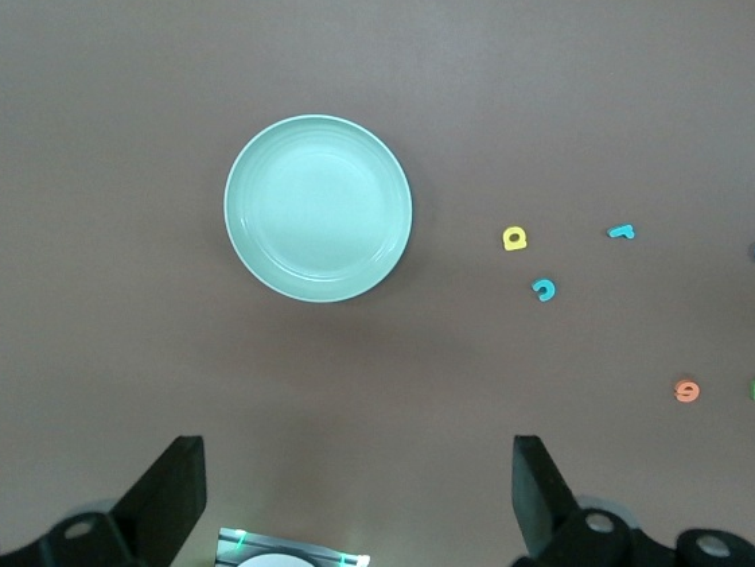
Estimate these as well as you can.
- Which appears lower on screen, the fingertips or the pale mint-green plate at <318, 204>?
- the fingertips
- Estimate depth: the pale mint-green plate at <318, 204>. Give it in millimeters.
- 565 millimetres
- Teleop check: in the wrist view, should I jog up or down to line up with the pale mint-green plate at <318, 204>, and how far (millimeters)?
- up by 76 millimetres
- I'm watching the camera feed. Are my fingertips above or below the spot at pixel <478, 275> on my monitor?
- below
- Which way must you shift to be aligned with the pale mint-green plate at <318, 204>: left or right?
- left
